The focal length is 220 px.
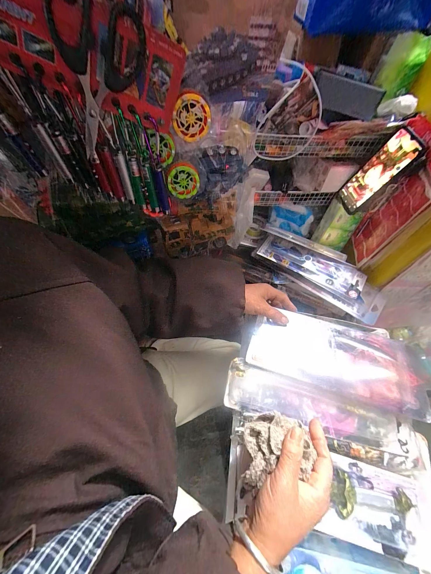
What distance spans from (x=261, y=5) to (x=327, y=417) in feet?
1.652

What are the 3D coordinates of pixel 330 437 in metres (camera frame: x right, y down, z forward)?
(0.178, 0.235, 0.340)

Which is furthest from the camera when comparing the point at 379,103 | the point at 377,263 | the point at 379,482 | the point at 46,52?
the point at 377,263

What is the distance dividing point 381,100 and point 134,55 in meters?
0.465

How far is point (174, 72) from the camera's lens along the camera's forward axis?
0.665ft

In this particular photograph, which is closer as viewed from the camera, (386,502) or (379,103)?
(386,502)

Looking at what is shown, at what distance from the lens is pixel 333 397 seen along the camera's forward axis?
350mm

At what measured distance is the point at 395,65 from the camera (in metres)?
0.390

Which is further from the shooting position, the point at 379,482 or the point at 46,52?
the point at 379,482

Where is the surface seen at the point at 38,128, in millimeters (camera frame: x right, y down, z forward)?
(-171, -153, 211)

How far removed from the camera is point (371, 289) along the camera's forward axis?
20.82 inches

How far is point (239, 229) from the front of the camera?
0.544m

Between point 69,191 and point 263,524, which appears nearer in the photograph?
point 263,524

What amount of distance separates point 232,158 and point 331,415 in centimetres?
42.5

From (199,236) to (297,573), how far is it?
1.616 feet

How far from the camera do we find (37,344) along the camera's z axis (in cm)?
16.7

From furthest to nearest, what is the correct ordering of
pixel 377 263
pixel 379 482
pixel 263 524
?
pixel 377 263
pixel 379 482
pixel 263 524

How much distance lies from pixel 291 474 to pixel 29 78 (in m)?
0.441

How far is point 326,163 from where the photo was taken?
1.682 feet

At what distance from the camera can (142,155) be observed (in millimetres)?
248

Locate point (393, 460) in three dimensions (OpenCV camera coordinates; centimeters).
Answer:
(26.1, 25.4, 32.0)

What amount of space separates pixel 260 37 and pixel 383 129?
351mm

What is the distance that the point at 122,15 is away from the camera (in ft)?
0.563
